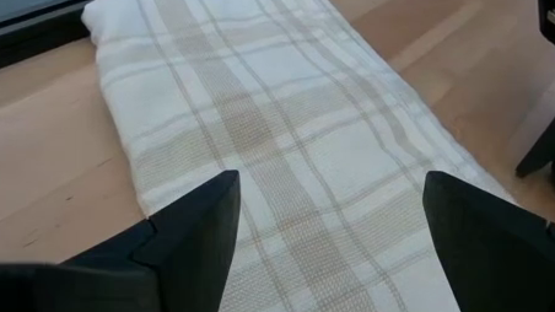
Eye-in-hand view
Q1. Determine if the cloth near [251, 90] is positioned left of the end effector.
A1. Yes

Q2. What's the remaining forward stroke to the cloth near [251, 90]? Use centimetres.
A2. 13.9

